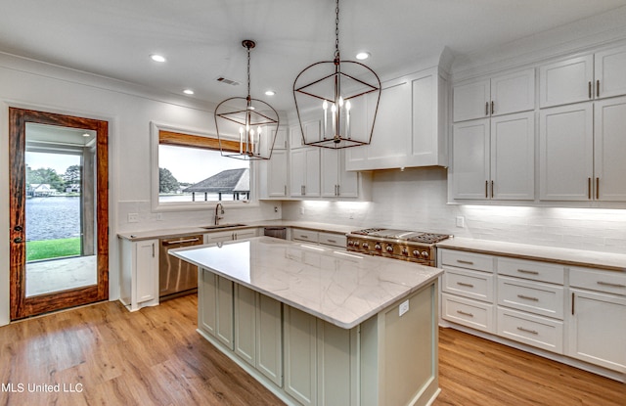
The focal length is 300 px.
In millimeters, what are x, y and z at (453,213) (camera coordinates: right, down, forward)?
(1671, 128, 3516)

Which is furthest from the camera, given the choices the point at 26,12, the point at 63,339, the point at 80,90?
the point at 80,90

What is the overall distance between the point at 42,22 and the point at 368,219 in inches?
160

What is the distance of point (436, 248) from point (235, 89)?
3323 millimetres

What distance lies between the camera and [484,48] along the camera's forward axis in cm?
292

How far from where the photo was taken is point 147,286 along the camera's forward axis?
144 inches

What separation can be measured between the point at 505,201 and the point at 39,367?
4.39 meters

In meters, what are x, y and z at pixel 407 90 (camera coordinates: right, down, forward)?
(1.09, -1.30, 3.40)

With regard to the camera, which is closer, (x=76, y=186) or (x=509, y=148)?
(x=509, y=148)

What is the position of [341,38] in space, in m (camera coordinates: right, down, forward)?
(0.27, -1.54, 2.76)

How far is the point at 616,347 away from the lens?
7.30ft

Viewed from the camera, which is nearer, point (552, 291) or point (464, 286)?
point (552, 291)

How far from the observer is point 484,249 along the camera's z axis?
2.80 metres

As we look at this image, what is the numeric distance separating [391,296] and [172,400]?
1714 millimetres

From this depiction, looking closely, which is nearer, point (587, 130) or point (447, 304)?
point (587, 130)

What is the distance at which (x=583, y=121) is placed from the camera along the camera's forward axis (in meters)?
2.53

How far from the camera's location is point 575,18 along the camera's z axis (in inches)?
95.9

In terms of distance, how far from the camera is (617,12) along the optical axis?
2316 millimetres

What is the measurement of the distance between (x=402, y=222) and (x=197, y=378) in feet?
9.61

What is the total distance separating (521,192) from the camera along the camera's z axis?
9.31ft

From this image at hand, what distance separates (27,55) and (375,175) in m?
4.26

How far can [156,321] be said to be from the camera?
326 centimetres

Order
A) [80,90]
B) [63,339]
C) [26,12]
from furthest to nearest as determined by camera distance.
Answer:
[80,90]
[63,339]
[26,12]
